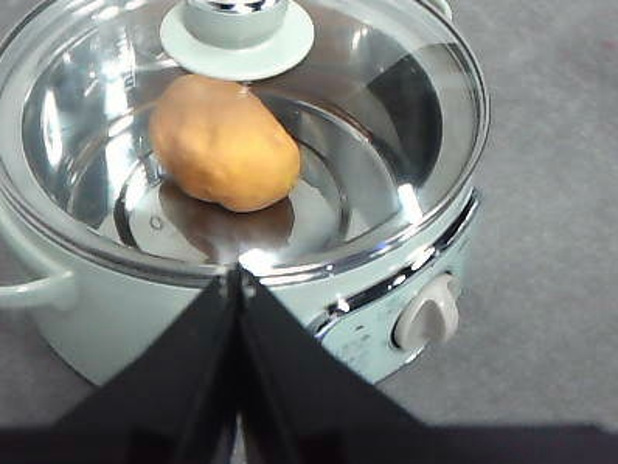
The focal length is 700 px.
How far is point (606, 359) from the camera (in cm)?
38.9
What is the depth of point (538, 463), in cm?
5.3
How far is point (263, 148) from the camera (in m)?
0.376
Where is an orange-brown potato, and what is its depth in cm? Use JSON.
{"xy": [218, 140], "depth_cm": 37.2}
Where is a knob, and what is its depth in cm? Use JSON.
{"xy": [429, 320], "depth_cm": 31.4}
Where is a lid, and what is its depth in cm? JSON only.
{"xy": [359, 67], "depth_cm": 41.6}
